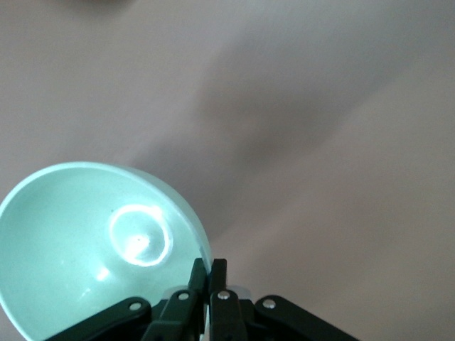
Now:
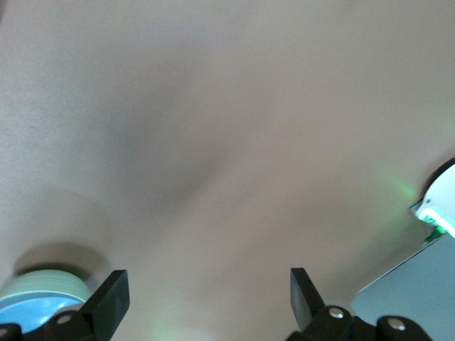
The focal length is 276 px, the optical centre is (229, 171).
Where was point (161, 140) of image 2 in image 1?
[257, 126]
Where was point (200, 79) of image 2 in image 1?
[314, 59]
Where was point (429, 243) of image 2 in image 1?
out of view
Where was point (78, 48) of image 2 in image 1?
[200, 14]
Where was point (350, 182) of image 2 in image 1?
out of view
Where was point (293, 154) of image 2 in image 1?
[412, 174]
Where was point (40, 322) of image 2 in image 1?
[86, 312]
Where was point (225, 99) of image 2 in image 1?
[337, 87]
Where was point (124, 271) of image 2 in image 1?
on the gripper
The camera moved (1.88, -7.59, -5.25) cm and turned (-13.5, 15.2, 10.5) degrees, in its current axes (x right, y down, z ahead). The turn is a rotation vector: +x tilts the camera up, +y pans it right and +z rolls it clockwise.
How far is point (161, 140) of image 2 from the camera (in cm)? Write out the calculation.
Same point in image 1: (257, 126)
Lens distortion: small
Without the rotation = (257, 126) rotated by (13.5, -15.2, -10.5) degrees = (167, 56)
Parallax in y = 56 - 140 = -84 px
Pixels from centre = 56 - 171 = -115 px
Depth = (focal length * move down - pixels from centre * move ahead) / parallax = (276 * (-7.59) - (-115) * (-5.25)) / (-84) = (-2094.84 - 603.75) / (-84) = -2698.59 / (-84) = 32.1 cm
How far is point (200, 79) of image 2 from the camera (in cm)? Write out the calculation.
Same point in image 1: (314, 59)
Lens distortion: small
Without the rotation = (314, 59) rotated by (13.5, -15.2, -10.5) degrees = (215, -29)
Parallax in y = -29 - 79 = -108 px
Pixels from centre = -29 - 171 = -200 px
Depth = (focal length * move down - pixels from centre * move ahead) / parallax = (276 * (-7.59) - (-200) * (-5.25)) / (-108) = (-2094.84 - 1050) / (-108) = -3144.84 / (-108) = 29.1 cm
